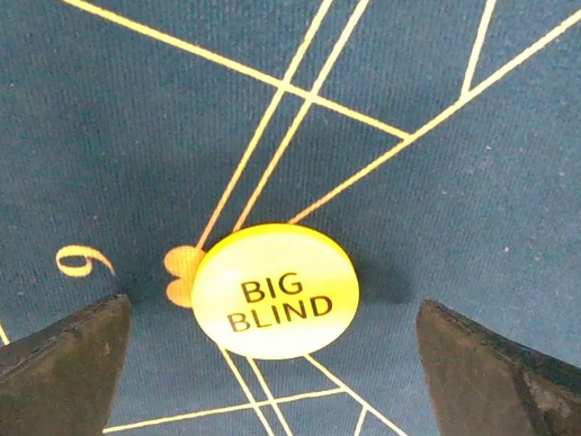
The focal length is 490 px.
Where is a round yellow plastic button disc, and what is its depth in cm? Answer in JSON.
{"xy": [275, 292], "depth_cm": 14.4}
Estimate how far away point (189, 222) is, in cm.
13.5
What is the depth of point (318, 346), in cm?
15.9
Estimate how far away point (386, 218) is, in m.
0.137
